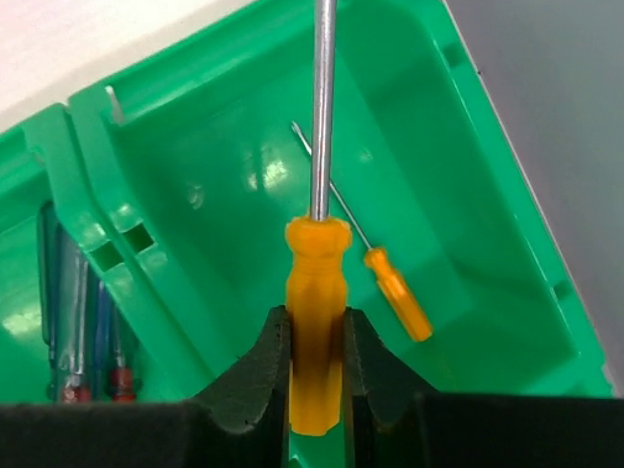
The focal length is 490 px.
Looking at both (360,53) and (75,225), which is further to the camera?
(360,53)

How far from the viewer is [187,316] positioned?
144 millimetres

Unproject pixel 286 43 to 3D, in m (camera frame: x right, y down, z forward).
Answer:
(-0.010, -0.071, 0.183)

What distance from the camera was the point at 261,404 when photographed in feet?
0.25

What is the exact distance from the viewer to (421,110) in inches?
7.24

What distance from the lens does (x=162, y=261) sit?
142 mm

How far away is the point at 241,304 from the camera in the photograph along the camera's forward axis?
224 millimetres

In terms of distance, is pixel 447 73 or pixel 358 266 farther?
pixel 358 266

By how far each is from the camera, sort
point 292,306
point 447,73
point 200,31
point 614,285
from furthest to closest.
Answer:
point 614,285
point 200,31
point 447,73
point 292,306

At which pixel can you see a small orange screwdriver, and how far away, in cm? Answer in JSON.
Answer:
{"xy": [398, 295], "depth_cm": 22.9}

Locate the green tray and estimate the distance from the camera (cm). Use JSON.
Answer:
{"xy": [94, 192], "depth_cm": 14.0}

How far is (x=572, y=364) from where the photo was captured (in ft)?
0.57

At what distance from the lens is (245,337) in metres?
0.19

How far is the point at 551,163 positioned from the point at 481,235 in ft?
0.33

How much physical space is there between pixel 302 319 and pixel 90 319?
0.315 ft

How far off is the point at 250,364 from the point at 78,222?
7.2cm

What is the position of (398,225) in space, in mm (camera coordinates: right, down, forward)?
(42, -4, 234)

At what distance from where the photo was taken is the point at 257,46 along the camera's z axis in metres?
0.18

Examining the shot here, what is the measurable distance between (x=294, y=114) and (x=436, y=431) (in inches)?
7.81
